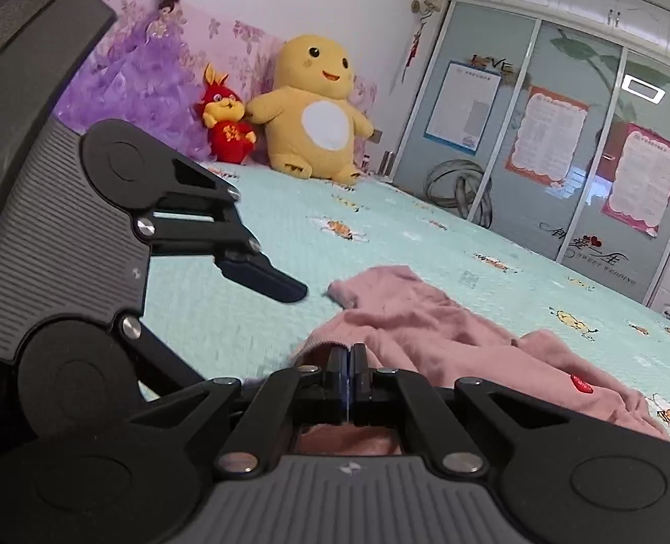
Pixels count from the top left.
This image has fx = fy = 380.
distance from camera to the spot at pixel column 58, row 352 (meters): 0.1
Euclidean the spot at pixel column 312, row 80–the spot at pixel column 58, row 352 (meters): 1.4
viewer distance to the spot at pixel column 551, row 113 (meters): 2.1
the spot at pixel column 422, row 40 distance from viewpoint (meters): 2.3
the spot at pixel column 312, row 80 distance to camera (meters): 1.3
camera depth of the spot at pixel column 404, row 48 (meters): 2.2
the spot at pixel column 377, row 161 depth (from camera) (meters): 2.4
